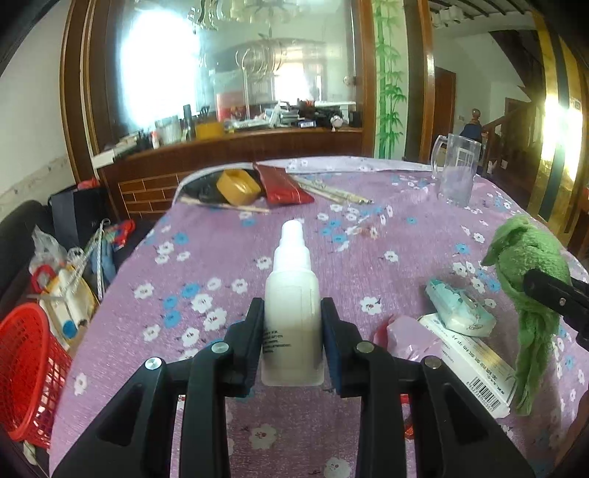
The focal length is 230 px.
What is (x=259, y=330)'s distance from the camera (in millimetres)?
96

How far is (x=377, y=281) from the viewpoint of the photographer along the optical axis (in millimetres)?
230

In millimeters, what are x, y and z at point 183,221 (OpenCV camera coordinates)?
(-184, -40, 348)

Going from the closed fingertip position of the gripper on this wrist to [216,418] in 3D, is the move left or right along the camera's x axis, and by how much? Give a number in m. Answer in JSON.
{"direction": "left", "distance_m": 0.020}

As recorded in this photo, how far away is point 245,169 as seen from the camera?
0.443 meters

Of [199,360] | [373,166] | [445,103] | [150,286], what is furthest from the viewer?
[445,103]

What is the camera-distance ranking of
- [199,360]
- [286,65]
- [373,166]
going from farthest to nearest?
[286,65] → [373,166] → [199,360]

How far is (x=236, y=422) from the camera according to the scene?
4.64 inches

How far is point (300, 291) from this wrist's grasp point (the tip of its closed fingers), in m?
0.026

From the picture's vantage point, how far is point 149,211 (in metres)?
0.864

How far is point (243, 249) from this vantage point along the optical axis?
286 mm

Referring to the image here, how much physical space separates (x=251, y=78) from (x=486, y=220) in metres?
0.913

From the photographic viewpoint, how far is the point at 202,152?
701 mm

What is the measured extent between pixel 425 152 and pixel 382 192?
52.3cm

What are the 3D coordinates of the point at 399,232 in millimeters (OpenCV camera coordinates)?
(155, -18, 304)

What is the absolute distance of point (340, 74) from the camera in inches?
28.01

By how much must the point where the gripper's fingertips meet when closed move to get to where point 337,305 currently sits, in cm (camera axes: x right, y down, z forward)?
(4.3, 2.3, 7.7)

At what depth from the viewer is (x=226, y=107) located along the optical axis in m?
0.760

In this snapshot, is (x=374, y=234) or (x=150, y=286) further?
(x=374, y=234)

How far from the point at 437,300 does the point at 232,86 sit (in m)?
0.961

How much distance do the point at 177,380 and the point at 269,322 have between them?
0.167 ft

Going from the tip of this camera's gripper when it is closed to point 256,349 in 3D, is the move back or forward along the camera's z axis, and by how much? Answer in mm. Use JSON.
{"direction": "back", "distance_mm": 45}

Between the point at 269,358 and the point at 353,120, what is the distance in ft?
2.686

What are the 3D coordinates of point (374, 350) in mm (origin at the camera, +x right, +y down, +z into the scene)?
(30, 39, 73)

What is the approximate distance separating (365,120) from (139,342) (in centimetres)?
85.3

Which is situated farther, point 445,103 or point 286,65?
point 445,103

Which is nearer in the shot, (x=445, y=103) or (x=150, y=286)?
(x=150, y=286)
